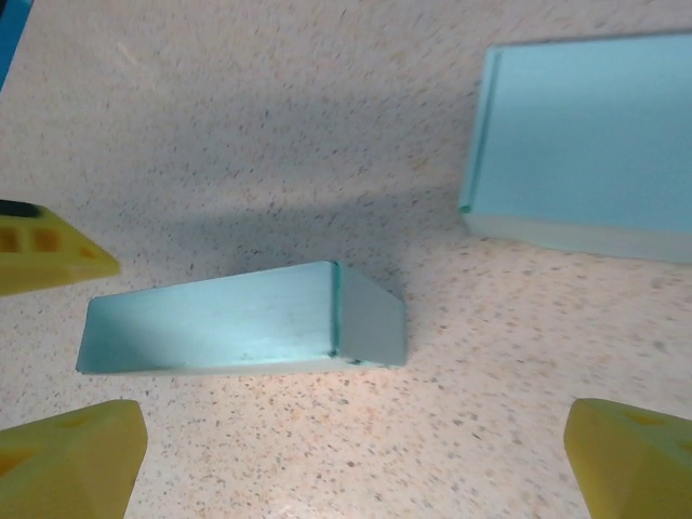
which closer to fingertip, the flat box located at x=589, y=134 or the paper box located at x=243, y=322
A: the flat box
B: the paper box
B: the paper box

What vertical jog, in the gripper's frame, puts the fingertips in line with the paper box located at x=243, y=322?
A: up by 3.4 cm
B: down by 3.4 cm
B: down by 3.4 cm

